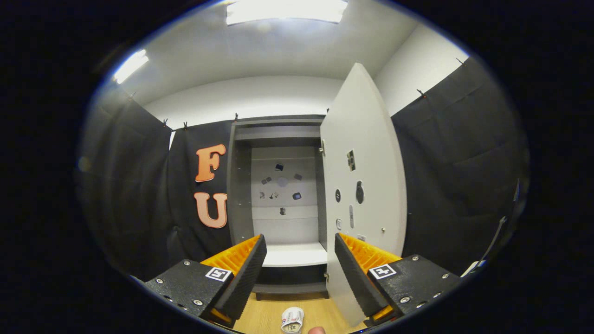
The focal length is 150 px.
farther item, the pale white shelf near 294,254 vs point 174,180 = Point 174,180.
farther item, point 388,113 vs point 249,221 = Point 249,221.
farther item, point 394,218 vs point 195,243 = Point 195,243.
farther item, point 281,79 vs point 306,220 = Point 281,79.
